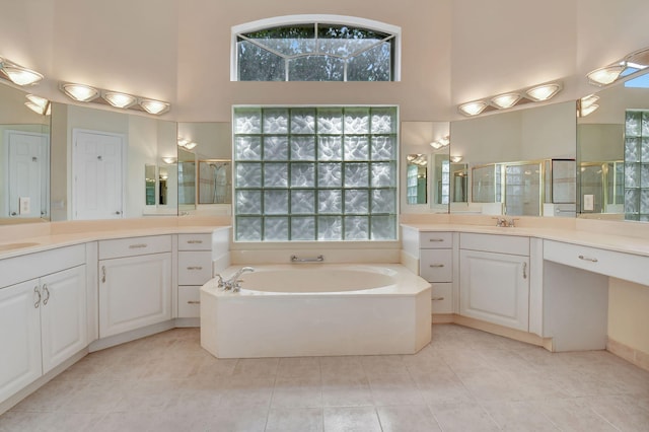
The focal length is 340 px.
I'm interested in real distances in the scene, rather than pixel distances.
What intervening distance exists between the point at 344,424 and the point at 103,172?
2.67 metres

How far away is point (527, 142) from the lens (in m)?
2.93

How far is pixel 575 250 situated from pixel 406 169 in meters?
1.57

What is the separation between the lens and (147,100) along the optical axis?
305 centimetres

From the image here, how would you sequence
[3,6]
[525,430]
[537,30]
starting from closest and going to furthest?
[525,430]
[3,6]
[537,30]

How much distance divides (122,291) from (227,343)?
89 cm

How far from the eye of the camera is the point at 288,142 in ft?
10.7

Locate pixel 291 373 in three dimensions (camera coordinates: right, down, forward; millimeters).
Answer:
(-198, 947, 2037)

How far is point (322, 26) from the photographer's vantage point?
11.2ft

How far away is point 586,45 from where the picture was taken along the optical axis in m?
2.61

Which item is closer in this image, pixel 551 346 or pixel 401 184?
pixel 551 346

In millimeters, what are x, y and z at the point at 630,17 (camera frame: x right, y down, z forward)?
(2041, -1324, 2264)

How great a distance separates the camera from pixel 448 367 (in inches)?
82.9

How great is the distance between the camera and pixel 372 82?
3268mm

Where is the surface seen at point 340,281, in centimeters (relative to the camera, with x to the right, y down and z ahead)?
(14, 58, 299)

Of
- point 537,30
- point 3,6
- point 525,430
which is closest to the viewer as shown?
point 525,430

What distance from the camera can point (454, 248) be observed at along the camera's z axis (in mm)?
2822

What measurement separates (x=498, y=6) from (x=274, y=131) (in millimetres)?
2331

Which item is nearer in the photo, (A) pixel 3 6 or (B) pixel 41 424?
(B) pixel 41 424

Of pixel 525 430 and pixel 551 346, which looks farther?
pixel 551 346

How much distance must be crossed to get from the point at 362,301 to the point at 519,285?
1174 millimetres

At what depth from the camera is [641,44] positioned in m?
2.19

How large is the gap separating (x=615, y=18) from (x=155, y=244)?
3.72m
